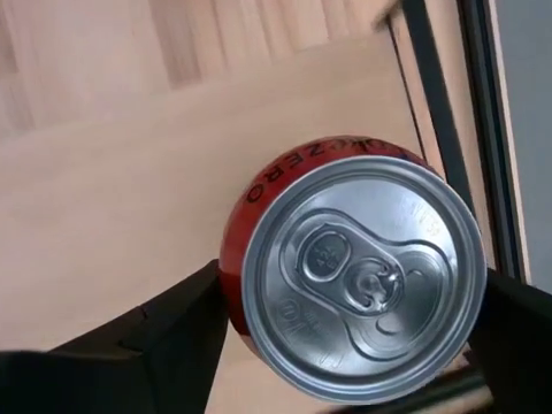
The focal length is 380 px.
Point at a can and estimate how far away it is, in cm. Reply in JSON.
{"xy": [352, 263], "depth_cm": 8.1}
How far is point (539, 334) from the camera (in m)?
0.071
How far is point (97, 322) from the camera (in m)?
0.190
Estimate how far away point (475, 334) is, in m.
0.092
